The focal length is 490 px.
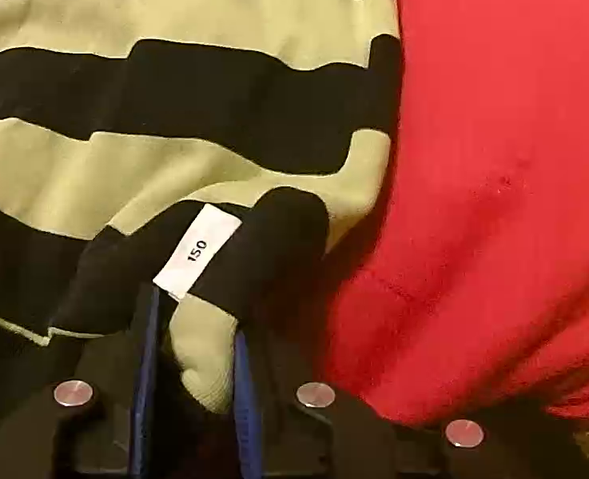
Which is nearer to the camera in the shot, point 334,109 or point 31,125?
point 334,109

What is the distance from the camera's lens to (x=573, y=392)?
15.0cm

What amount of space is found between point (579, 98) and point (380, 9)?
82mm

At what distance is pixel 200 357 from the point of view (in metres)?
0.103

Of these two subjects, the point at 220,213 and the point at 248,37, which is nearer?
the point at 220,213

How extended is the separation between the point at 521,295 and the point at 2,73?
9.10 inches

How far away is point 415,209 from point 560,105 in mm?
70

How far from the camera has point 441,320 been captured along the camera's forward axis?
139 mm

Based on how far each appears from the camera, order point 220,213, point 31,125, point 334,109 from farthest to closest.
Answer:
point 31,125 > point 334,109 > point 220,213

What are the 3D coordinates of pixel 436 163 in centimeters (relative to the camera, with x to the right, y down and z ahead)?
(4.5, -2.2, 14.9)

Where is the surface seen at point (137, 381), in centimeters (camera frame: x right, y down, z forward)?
(-2.7, 2.6, 8.2)

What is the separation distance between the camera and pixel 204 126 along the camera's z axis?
0.164 metres

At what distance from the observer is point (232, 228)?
0.124 metres

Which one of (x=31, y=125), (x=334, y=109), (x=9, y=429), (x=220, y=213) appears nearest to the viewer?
(x=9, y=429)

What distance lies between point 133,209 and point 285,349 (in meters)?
0.087

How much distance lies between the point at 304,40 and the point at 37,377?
155 millimetres

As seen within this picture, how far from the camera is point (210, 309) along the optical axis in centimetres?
10.7

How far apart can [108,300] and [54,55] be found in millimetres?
132

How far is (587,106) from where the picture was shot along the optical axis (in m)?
0.151

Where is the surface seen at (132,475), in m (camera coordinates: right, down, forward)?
(-0.022, 0.036, 0.064)

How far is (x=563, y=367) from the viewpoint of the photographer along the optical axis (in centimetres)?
14.0

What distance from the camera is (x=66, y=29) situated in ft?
0.639
